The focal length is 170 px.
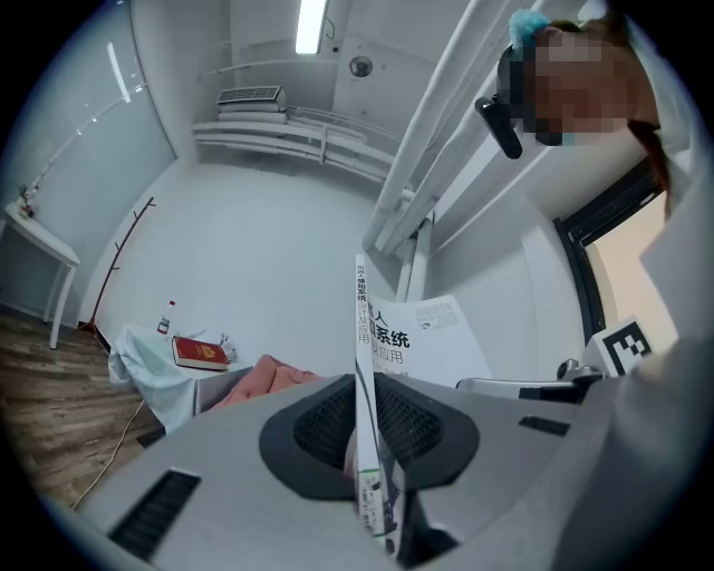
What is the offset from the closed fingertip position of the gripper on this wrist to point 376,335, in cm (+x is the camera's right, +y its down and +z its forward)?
(0.8, -0.5, 5.1)

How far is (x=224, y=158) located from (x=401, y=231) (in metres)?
1.62

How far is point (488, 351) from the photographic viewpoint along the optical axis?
666 mm

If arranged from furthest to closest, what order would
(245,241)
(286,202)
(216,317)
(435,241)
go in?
(435,241) > (286,202) > (245,241) > (216,317)

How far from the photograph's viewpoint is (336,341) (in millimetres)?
802

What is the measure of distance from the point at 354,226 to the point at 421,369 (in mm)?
1050

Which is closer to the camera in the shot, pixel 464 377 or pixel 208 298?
pixel 464 377

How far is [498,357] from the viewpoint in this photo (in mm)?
602

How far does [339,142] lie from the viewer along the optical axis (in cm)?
128.6

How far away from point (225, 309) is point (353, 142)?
1723 millimetres

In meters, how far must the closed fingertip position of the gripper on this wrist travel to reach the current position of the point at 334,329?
0.74

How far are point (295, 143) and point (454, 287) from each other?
1778mm

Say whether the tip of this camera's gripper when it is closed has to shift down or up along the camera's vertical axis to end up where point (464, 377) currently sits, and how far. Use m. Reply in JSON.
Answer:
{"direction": "down", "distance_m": 0.040}

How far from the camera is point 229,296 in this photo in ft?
2.38

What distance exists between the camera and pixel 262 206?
0.95m

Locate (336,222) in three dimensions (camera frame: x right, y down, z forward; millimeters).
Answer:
(-153, -417, 1054)

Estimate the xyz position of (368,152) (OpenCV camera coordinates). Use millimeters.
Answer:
(83, -1239, 1312)

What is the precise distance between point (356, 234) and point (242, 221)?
72.5cm

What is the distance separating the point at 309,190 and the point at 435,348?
1.29 metres

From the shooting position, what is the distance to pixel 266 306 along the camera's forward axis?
766 millimetres

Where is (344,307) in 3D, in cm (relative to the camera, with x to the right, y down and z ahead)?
(-8.2, 11.1, 87.4)

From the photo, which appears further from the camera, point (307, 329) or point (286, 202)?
point (286, 202)

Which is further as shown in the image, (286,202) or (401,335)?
(286,202)

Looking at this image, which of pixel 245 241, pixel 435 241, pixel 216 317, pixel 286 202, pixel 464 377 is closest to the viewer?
pixel 464 377

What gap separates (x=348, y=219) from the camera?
1091 mm

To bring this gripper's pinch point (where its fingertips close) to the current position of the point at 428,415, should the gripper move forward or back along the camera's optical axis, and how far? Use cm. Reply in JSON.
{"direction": "back", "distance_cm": 5.5}

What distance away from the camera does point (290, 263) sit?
0.88m
